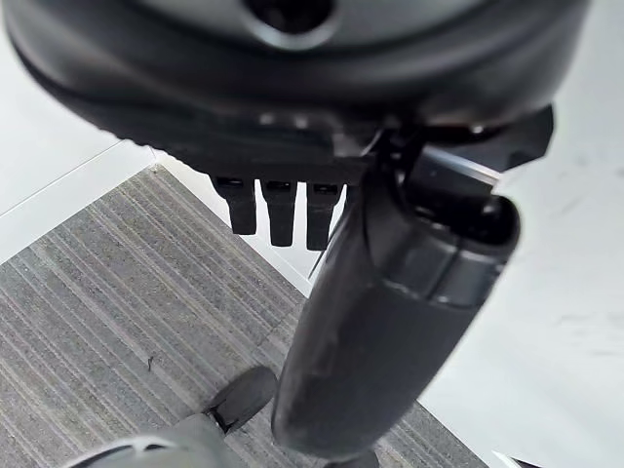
closer: the spot at <240, 209> or the spot at <392, 293>: the spot at <392, 293>
closer: the spot at <556, 193> or the spot at <296, 409>: the spot at <296, 409>
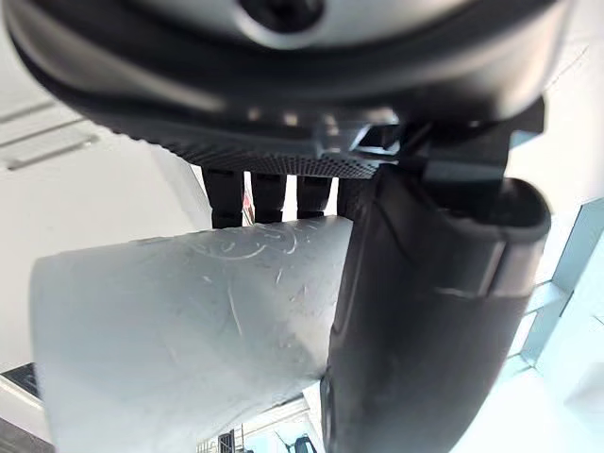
closer: the spot at <494, 182> or the spot at <332, 381>: the spot at <494, 182>
closer: the spot at <213, 21> or the spot at <235, 317>: the spot at <213, 21>
